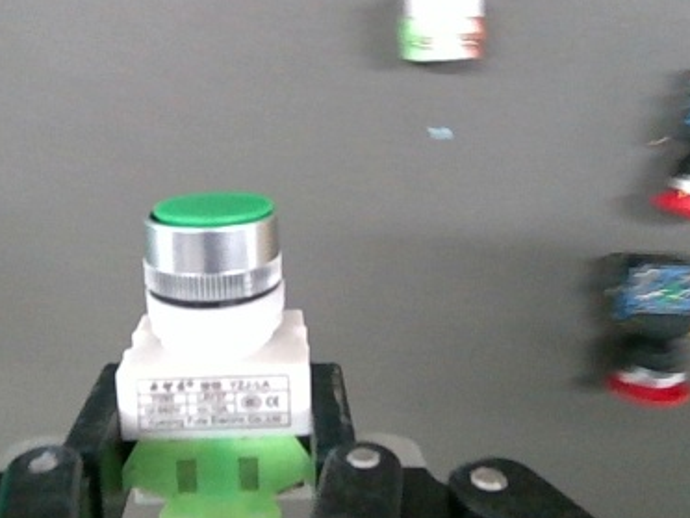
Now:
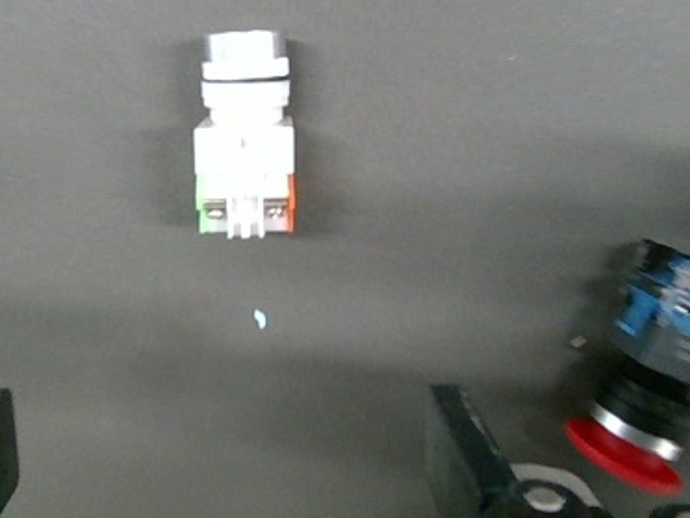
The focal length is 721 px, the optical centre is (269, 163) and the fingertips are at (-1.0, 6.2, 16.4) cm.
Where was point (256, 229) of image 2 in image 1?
[448, 54]
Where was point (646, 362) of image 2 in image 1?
out of view
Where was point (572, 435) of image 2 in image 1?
[656, 202]
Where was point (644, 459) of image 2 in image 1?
out of view
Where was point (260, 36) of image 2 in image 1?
out of view
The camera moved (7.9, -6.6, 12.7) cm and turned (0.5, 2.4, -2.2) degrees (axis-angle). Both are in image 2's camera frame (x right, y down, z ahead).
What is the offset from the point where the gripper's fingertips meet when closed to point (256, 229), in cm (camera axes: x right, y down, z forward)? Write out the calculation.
Match in image 1: (448, 54)
Lens distortion: small
With the camera's turn undone = (448, 54) rotated by (-0.5, -2.4, 2.2) degrees = (420, 68)
Disparity in x = 420 - 256 = 164 px
Pixels from centre = 420 - 269 = 151 px
Depth = (focal length * move right - pixels from centre * move ahead) / disparity = (721 * 7.9 - 151 * 12.7) / 164 = (5695.9 - 1917.7) / 164 = 3778.2 / 164 = 23.0 cm
Right of the camera = (x - centre x) * depth / focal length = (256 - 269) * 23.0 / 721 = -0.4 cm
Down from the camera = (y - centre y) * depth / focal length = (229 - 163) * 23.0 / 721 = 2.1 cm
Offset = (right, down, depth) - fingertips = (-0.4, 2.1, 23.0) - (-1.0, 6.2, 16.4) = (0.6, -4.1, 6.6) cm
Between the fingers? no
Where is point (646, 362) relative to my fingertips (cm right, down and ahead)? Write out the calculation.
Match in image 1: out of view, so can't triangulate
Depth ≈ 23.1 cm
Right of the camera = (x - centre x) * depth / focal length = (646 - 269) * 23.1 / 721 = 12.1 cm
Down from the camera = (y - centre y) * depth / focal length = (362 - 163) * 23.1 / 721 = 6.4 cm
Offset = (right, down, depth) - fingertips = (12.1, 6.4, 23.1) - (-1.0, 6.2, 16.4) = (13.1, 0.2, 6.7) cm
Between the fingers? no
